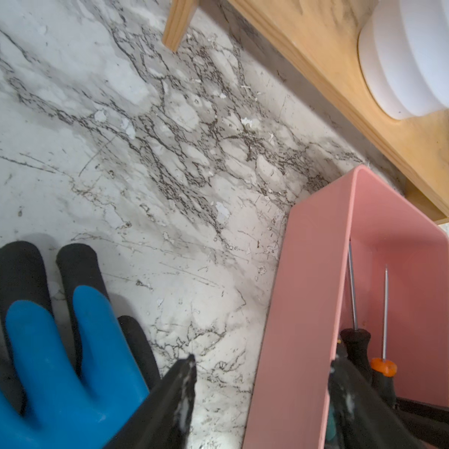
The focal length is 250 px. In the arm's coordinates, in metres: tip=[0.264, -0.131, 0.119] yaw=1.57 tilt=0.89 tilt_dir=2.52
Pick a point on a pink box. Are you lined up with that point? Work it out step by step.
Pink box: pixel (324, 214)
Spot straight below the gripper: (173, 330)
Gap right in the picture ≈ 0.091 m
Gap up in the picture ≈ 0.080 m
Picture right, in the arm's axes = (cos(yaw), sin(yaw)) = (cos(1.57), sin(1.57)) = (0.001, 1.000)
Picture up, in the arm's axes = (-sin(yaw), cos(yaw)) = (-1.000, 0.001)
Move = gap right * picture right + gap up * picture up = 0.091 * (0.001, 1.000) + 0.080 * (-1.000, 0.001) = (-0.080, 0.091) m
New position = tip + move = (0.264, -0.131) + (-0.080, 0.091) = (0.184, -0.040) m
Distance to move = sqrt((-0.080)^2 + 0.091^2) = 0.121 m
Lined up (within 0.02 m)? 0.121 >= 0.02, so no
